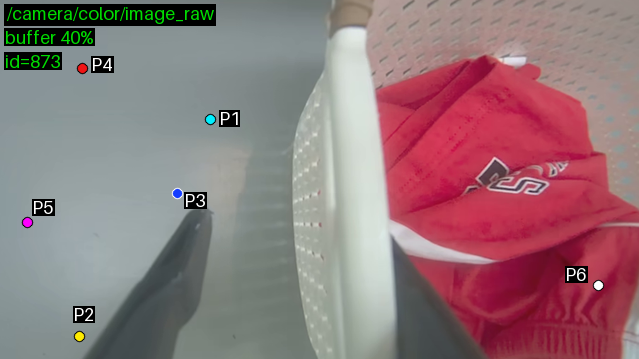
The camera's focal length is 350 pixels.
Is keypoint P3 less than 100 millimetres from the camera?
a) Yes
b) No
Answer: b) No
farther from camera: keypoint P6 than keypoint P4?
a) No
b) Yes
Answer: a) No
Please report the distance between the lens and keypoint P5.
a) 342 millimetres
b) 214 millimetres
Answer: b) 214 millimetres
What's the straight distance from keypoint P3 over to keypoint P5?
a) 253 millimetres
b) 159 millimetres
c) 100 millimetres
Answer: c) 100 millimetres
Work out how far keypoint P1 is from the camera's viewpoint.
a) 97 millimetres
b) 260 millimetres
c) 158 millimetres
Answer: b) 260 millimetres
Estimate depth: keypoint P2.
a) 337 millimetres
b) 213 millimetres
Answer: b) 213 millimetres
